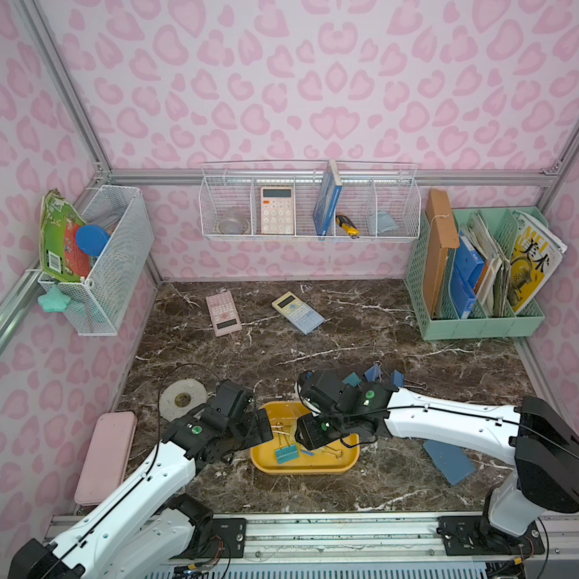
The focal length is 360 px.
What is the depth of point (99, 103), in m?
0.842
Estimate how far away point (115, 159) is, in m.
0.948
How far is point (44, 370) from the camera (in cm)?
77.0
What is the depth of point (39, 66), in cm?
74.7
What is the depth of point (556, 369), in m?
1.020
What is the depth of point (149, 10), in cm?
72.4
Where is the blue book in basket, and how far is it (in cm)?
(326, 203), 90.5 cm
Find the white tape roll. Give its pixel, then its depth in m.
(178, 397), 0.954 m
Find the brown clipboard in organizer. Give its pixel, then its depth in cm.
(441, 233), 85.6 cm
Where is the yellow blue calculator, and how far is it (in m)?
(289, 304), 1.147 m
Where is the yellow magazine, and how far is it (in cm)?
(537, 255), 99.3 cm
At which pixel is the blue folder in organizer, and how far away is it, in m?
(467, 266), 0.989 m
